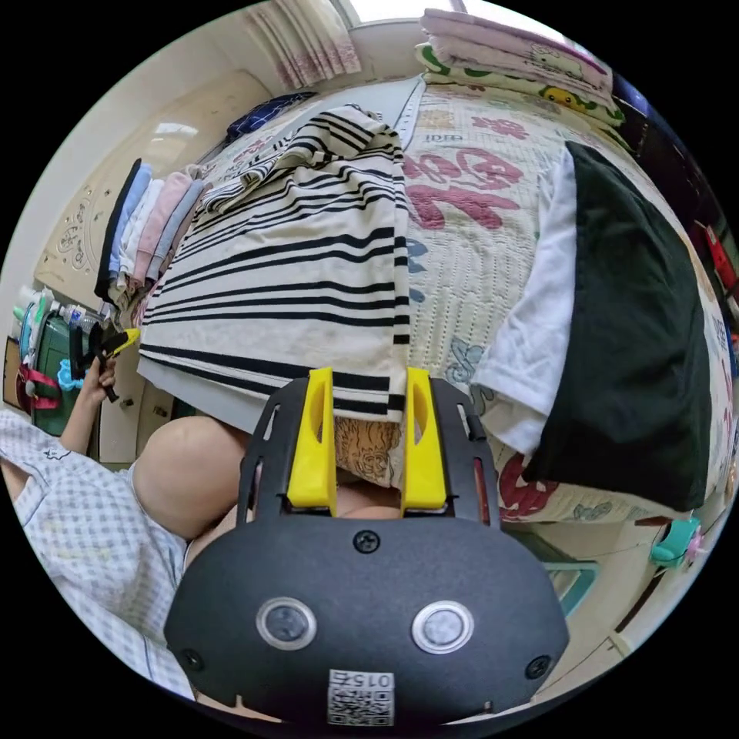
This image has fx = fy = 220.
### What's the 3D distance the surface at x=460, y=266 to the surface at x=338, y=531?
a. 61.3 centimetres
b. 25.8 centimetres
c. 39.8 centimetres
b

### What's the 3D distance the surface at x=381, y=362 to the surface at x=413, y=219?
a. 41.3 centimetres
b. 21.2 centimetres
b

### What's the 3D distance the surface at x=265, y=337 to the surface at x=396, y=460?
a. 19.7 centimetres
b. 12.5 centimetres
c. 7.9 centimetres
a

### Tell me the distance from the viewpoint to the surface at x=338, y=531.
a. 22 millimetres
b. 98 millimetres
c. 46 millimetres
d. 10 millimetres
c

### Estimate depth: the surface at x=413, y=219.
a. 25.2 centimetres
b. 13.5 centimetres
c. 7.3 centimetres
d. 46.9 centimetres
a

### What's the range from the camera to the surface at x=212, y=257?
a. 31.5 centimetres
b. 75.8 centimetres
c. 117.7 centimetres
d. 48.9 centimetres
a

